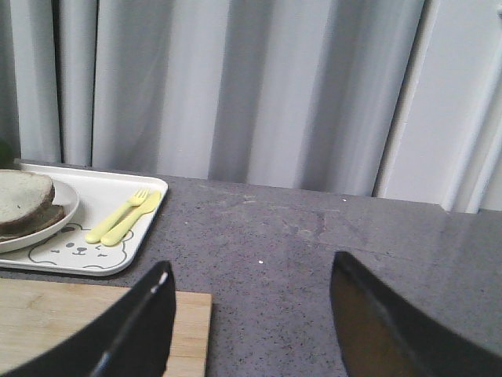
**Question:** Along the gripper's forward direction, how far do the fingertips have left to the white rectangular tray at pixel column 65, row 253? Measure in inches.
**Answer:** About 12.6 inches along the axis.

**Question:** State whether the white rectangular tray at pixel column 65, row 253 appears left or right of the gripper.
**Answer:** From what I can see, left.

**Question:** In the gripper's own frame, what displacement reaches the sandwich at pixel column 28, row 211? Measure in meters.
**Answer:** Move the gripper 0.273 meters to the left, 0.132 meters down and 0.330 meters forward.

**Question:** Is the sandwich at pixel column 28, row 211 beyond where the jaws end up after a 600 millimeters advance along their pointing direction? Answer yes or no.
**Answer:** no

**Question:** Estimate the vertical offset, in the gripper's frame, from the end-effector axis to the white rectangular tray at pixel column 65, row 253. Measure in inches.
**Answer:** Go 7.2 inches down.

